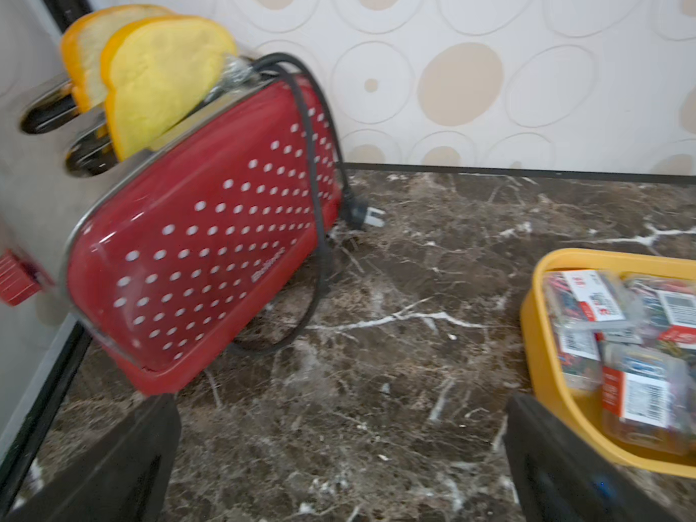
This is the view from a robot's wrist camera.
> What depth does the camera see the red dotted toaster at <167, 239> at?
Close to 21.4 cm.
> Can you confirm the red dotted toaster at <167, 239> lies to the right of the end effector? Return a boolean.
false
